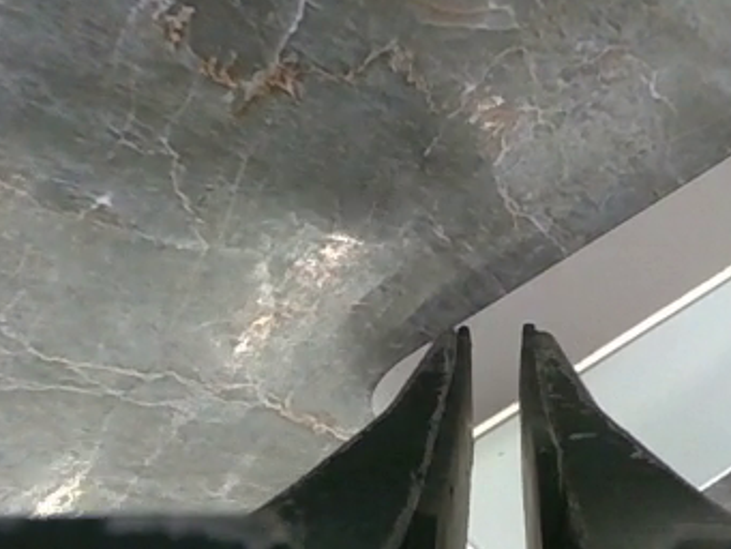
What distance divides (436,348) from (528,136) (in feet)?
0.14

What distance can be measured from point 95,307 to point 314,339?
1.46 inches

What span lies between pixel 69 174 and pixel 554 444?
0.246ft

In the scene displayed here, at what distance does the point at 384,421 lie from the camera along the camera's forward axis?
10.4cm

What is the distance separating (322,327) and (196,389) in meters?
0.02

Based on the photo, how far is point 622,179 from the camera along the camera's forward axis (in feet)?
0.54

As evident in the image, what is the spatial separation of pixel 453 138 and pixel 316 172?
22 mm

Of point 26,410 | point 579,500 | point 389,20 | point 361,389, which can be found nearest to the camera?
point 579,500

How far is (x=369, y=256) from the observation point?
15.7 cm

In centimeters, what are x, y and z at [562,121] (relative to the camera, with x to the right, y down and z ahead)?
(3.3, -2.6, 15.2)

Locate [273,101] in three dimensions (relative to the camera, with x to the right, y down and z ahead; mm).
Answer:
(-12, -24, 132)

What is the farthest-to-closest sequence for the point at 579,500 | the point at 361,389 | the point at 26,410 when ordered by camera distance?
the point at 361,389
the point at 26,410
the point at 579,500

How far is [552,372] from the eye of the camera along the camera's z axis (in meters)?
0.12

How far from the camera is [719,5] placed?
146mm

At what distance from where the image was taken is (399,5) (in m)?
0.13

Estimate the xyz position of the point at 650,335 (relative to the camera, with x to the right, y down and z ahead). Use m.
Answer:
(0.050, 0.011, 0.159)

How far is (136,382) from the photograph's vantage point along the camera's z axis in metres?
0.16

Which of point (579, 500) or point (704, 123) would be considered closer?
point (579, 500)

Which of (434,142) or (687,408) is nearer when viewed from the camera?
(434,142)

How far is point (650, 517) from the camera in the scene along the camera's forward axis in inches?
2.91

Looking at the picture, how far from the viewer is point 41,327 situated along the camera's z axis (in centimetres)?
14.4

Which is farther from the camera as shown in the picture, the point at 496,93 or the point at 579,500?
the point at 496,93

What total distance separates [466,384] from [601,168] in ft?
0.19
